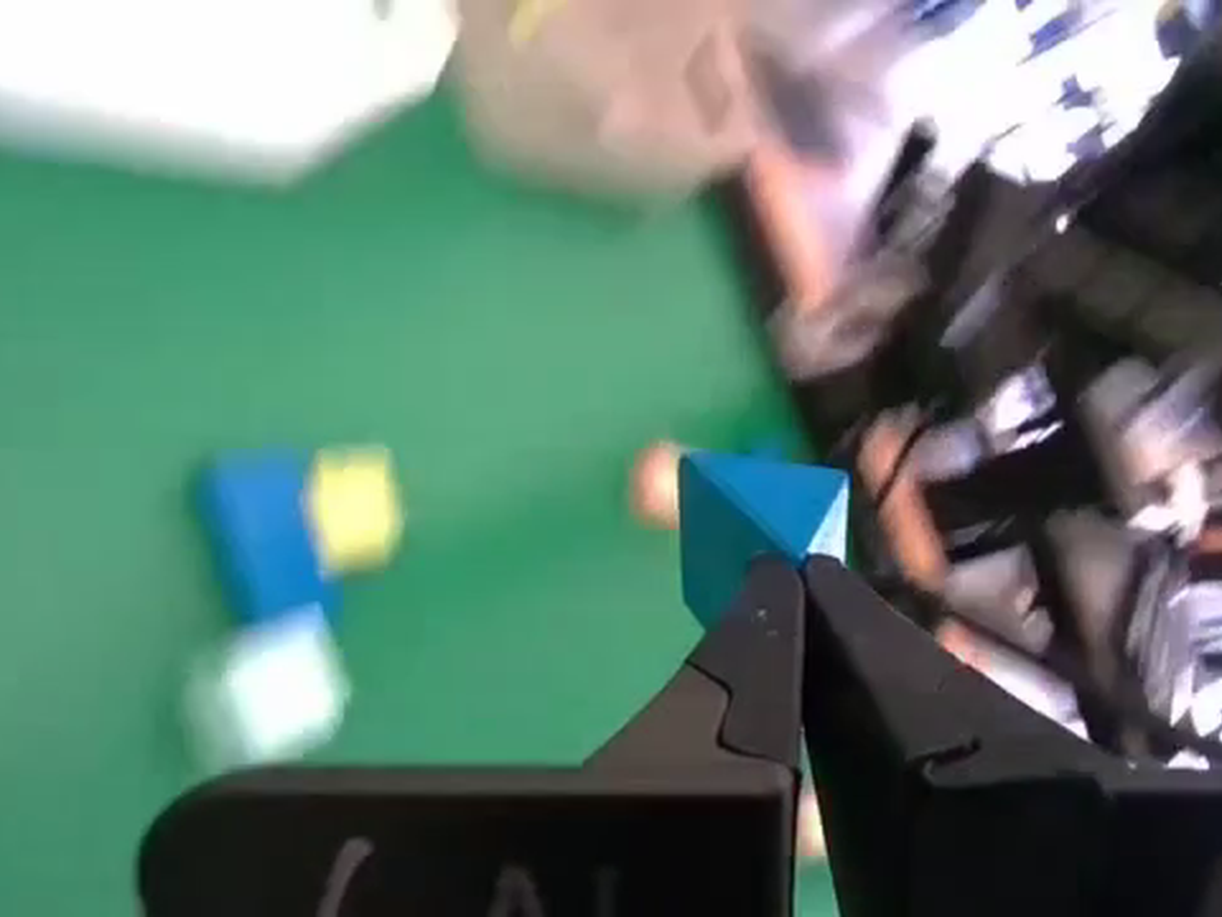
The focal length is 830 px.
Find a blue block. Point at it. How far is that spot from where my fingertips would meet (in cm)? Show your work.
Where the fingertips would meet: pixel (793, 610), depth ≈ 11.0 cm
Blue block: pixel (255, 482), depth ≈ 27.3 cm
Ahead = object depth - fingertip depth = 27.3 - 11.0 = 16.3 cm
Right of the fingertips ≈ -16.4 cm
Down from the fingertips ≈ -1.4 cm
Total distance = sqrt(ahead^2 + right^2 + down^2) = sqrt(16.3^2 + (-16.4)^2 + (-1.4)^2) = 23.2 cm
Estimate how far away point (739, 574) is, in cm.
12.1
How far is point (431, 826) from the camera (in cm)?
3.6
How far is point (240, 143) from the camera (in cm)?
27.7
